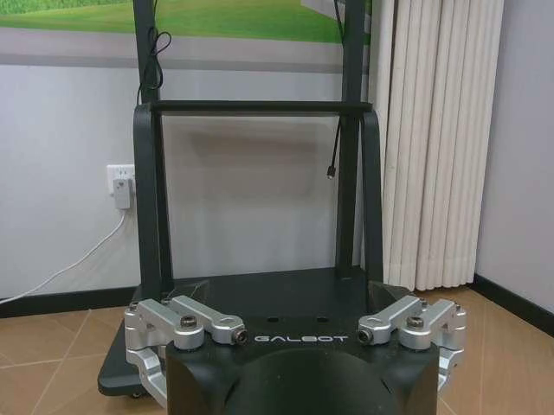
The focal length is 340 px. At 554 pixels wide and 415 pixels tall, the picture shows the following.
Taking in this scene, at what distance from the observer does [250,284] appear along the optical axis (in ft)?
3.242

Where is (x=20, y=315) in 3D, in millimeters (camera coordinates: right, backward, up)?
(-730, -968, -306)

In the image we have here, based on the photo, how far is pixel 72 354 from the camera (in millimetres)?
815

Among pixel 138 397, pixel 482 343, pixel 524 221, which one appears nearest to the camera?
pixel 138 397

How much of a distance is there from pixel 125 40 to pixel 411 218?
934mm

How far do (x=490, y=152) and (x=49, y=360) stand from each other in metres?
1.333

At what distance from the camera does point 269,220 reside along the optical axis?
1072 millimetres

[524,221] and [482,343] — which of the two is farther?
[524,221]

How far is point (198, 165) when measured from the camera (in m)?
0.985

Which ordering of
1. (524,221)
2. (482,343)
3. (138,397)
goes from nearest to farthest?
(138,397) < (482,343) < (524,221)

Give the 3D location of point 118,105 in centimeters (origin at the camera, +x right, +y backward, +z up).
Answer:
(-41.3, -90.1, 28.3)

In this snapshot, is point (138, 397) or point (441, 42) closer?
point (138, 397)

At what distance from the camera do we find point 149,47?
766 mm

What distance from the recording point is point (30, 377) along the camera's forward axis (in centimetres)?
73.6

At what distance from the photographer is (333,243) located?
44.80 inches

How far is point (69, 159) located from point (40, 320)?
468 millimetres

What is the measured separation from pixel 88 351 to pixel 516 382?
0.986 meters

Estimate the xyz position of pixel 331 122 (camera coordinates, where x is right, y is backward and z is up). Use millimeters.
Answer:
(182, -1037, 270)

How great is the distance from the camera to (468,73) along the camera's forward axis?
93.4cm

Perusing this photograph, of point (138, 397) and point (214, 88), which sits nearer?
point (138, 397)

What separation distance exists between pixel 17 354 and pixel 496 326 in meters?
1.244

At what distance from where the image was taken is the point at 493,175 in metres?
1.021

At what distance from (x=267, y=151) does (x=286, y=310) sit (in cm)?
46.6
